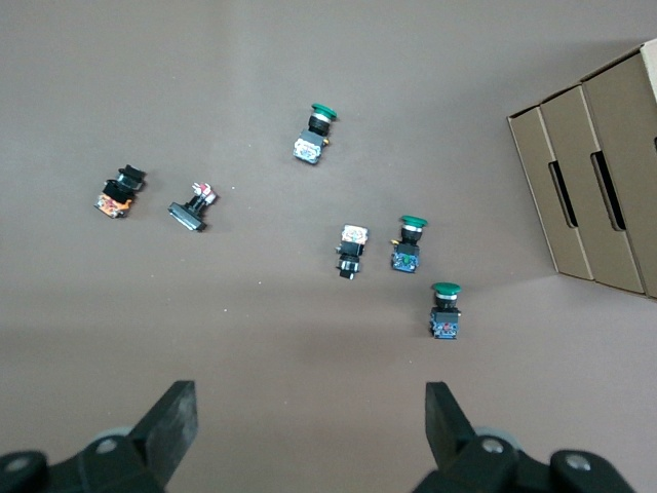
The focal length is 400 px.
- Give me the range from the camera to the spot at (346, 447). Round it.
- About 0.61 m.
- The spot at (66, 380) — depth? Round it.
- About 0.61 m.
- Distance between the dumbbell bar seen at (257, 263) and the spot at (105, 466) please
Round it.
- Not found.
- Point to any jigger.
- No jigger in view.
